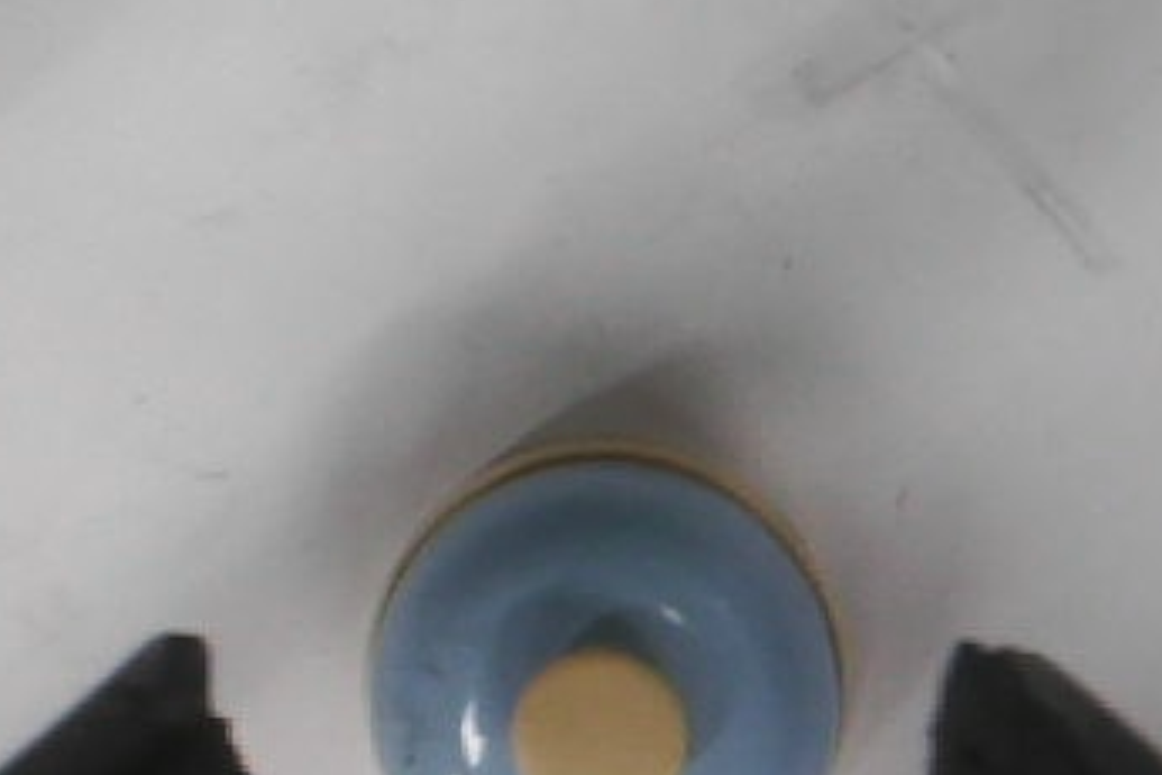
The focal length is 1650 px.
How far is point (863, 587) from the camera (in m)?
0.212
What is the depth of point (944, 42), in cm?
21.0
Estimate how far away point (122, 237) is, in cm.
21.3
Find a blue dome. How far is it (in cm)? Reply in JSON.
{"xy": [624, 557], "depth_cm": 18.0}
